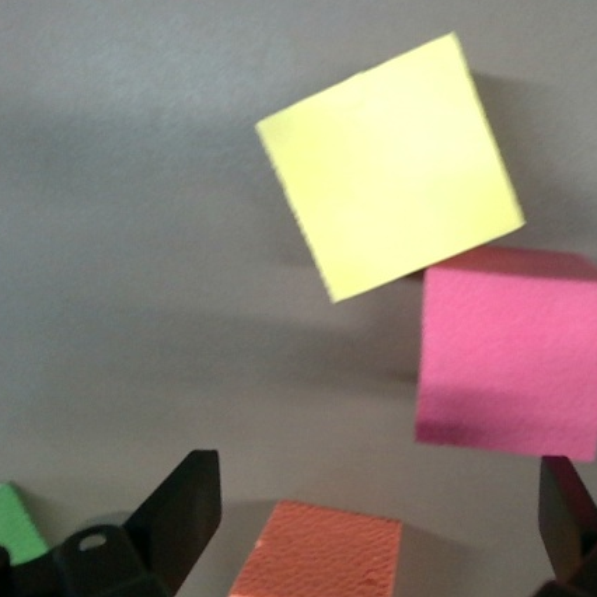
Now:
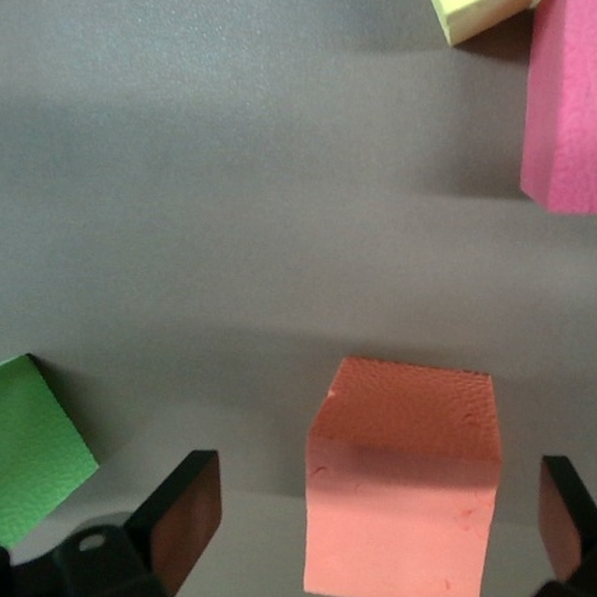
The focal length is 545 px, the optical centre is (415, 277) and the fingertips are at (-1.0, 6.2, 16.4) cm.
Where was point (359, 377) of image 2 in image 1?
[286, 526]
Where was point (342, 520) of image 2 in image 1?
out of view
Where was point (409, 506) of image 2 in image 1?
out of view
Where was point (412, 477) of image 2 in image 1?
out of view
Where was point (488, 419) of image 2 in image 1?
[385, 575]
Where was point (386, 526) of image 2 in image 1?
out of view
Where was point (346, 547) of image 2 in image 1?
out of view
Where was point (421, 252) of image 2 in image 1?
[339, 426]
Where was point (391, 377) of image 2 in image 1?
[314, 525]
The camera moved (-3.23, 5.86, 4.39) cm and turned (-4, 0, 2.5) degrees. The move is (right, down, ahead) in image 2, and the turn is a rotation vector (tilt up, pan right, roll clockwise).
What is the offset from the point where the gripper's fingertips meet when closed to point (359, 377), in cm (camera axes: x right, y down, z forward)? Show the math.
Match in image 1: (286, 526)
Lens distortion: small
With the camera's turn undone = (286, 526) rotated by (4, 0, -2.5) degrees = (300, 487)
Disparity in y = 487 - 377 = 110 px
Pixels from centre = 487 - 277 = 210 px
Depth = (focal length × move down - pixels from centre × move ahead) / disparity = (545 × 5.86 - 210 × 4.39) / 110 = (3193.7 - 921.9) / 110 = 2271.8 / 110 = 20.7 cm
Right of the camera = (x - centre x) × depth / focal length = (359 - 415) × 20.7 / 545 = -2.1 cm
Down from the camera = (y - centre y) × depth / focal length = (377 - 277) × 20.7 / 545 = 3.8 cm
From the fingertips = (right, down, depth) - fingertips = (-2.1, 3.8, 20.7) - (-1.0, 6.2, 16.4) = (-1.1, -2.4, 4.3) cm
If I closed now, would that point be between the fingertips? no
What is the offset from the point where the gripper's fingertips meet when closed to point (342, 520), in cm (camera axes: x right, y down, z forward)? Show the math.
Match in image 1: out of view, so can't triangulate
Depth ≈ 17.1 cm
Right of the camera = (x - centre x) × depth / focal length = (342 - 415) × 17.1 / 545 = -2.3 cm
Down from the camera = (y - centre y) × depth / focal length = (520 - 277) × 17.1 / 545 = 7.6 cm
From the fingertips = (right, down, depth) - fingertips = (-2.3, 7.6, 17.1) - (-1.0, 6.2, 16.4) = (-1.3, 1.4, 0.7) cm
If I closed now, would that point be between the fingertips? maybe
